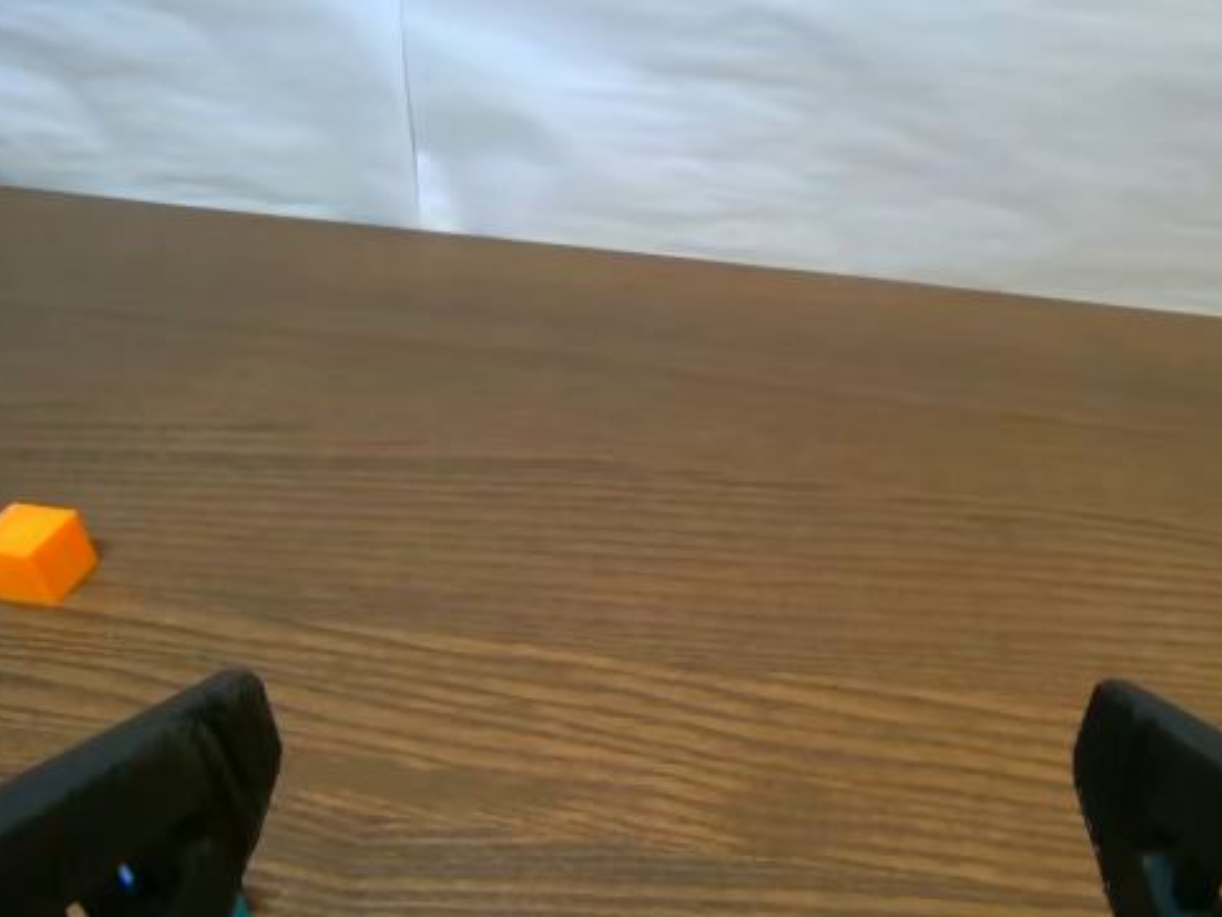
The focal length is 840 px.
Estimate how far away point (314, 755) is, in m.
0.271
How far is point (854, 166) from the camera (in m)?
0.578
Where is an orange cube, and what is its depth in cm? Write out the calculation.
Location: (31, 556)
Endpoints: (1, 515), (66, 594)
Size in the image = √((66 − 1)² + (594 − 515)²) = 102 px
Physical size ≈ 3.8 cm
Distance = focal length × physical size ÷ size in the image = 840 × 3.8 ÷ 102 = 31.3 cm
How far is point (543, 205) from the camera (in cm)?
61.2
